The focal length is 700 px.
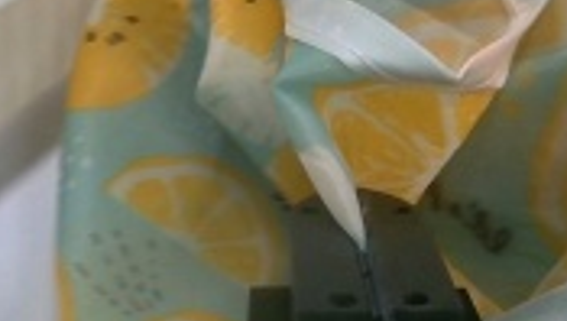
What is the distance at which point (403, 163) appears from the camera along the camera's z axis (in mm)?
107

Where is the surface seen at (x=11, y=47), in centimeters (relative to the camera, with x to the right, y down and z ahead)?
(-5.3, -2.2, 13.7)

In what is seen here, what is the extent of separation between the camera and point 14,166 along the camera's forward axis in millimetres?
154

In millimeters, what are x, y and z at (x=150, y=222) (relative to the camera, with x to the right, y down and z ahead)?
(-21, 10, 112)

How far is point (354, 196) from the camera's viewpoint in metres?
0.100

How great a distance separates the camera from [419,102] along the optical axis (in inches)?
4.14

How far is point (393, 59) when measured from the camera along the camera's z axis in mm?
102

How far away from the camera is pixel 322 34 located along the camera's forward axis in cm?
10.2

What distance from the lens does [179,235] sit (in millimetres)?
111

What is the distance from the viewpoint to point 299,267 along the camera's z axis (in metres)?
0.088

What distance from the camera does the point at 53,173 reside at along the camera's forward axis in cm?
15.7

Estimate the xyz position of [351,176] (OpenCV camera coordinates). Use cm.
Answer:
(1.0, 0.2, 10.3)
